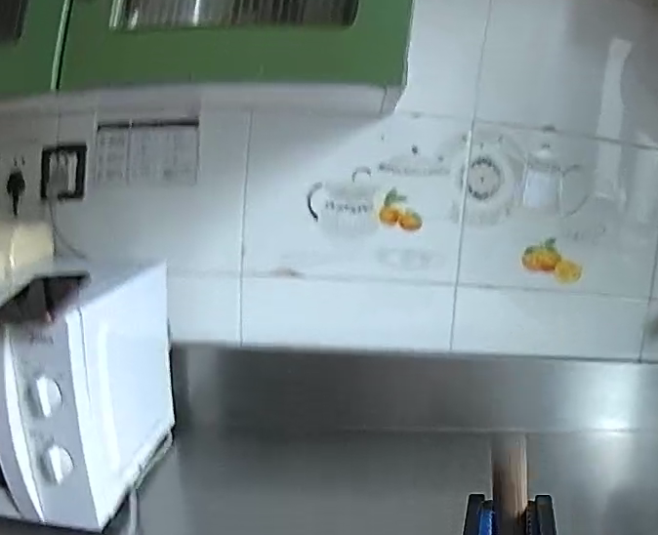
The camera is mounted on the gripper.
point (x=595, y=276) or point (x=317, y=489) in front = point (x=317, y=489)
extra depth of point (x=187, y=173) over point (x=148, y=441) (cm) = 13.0
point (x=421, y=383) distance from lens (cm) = 90.8
